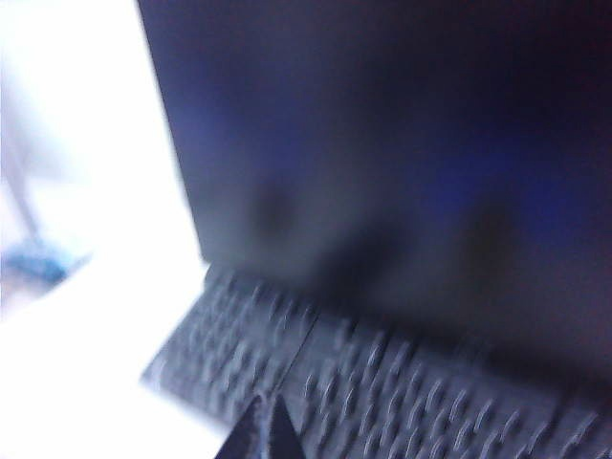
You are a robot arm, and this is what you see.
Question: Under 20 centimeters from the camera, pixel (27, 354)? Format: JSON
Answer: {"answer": false}

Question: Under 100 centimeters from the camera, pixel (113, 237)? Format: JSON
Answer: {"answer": true}

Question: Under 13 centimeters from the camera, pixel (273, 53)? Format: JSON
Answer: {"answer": false}

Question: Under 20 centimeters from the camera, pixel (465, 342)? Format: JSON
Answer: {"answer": false}

